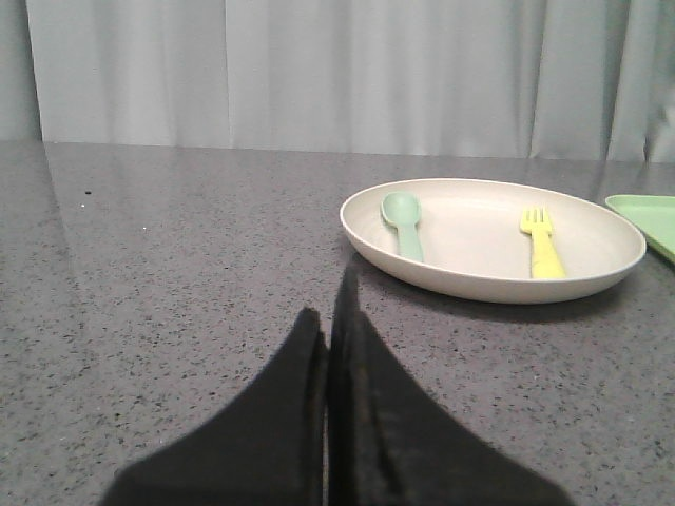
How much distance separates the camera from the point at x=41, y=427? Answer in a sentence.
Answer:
Along the camera's viewing axis, the point at x=41, y=427 is 228 millimetres out.
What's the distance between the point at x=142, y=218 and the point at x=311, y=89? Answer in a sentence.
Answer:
The direct distance between the point at x=142, y=218 and the point at x=311, y=89 works out to 349 millimetres.
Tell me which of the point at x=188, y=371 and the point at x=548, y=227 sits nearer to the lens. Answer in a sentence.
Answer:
Looking at the point at x=188, y=371 and the point at x=548, y=227, the camera sits closer to the point at x=188, y=371.
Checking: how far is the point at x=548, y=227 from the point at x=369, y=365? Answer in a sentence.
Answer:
The Euclidean distance from the point at x=548, y=227 to the point at x=369, y=365 measures 396 millimetres.
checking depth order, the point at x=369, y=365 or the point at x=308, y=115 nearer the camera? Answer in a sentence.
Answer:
Of the two, the point at x=369, y=365 and the point at x=308, y=115, the one nearest the camera is the point at x=369, y=365.
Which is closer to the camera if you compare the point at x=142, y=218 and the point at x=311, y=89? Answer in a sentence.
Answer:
Depth-wise, of the point at x=142, y=218 and the point at x=311, y=89, the nearer is the point at x=142, y=218.
